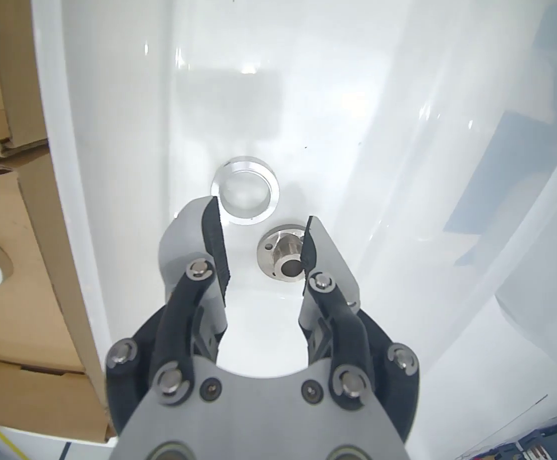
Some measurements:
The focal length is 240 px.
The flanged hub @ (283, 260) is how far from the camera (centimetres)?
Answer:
19.0 cm, roughly.
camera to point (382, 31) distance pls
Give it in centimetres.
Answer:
14.2 cm or so.
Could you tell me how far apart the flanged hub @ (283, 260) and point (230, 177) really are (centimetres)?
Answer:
My estimate is 7.6 cm.
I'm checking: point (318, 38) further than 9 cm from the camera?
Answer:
Yep
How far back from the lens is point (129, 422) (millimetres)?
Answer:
Point (129, 422) sits about 51 mm away.
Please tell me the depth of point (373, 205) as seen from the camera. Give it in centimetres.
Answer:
Roughly 20.4 cm from the viewpoint.
